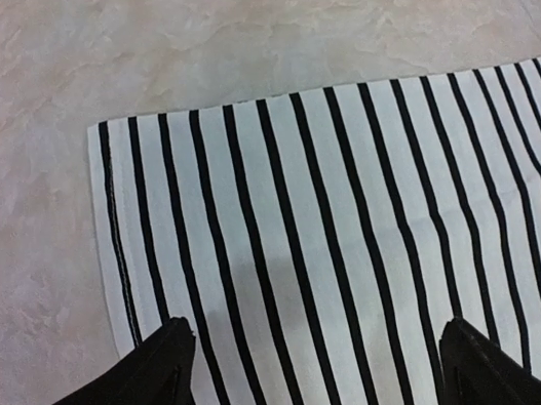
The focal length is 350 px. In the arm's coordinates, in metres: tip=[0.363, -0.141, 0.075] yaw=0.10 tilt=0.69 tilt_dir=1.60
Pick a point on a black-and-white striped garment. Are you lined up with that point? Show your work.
Black-and-white striped garment: pixel (319, 227)
Going straight down, the gripper lands at: (308, 303)
Error right in the picture ≈ 0.005 m
Error up in the picture ≈ 0.039 m
Picture right, in the arm's axes = (cos(yaw), sin(yaw)) = (cos(0.10), sin(0.10)) = (0.995, 0.100)
Picture up, in the arm's axes = (-sin(yaw), cos(yaw)) = (-0.100, 0.995)
Move = error right × picture right + error up × picture up = 0.005 × (0.995, 0.100) + 0.039 × (-0.100, 0.995) = (0.001, 0.039) m
Goal = tip + move = (0.363, -0.141) + (0.001, 0.039) = (0.364, -0.102) m
Distance to move = √(0.001² + 0.039²) = 0.039 m
Lined up (within 0.02 m)? 0.039 ≥ 0.02, so no
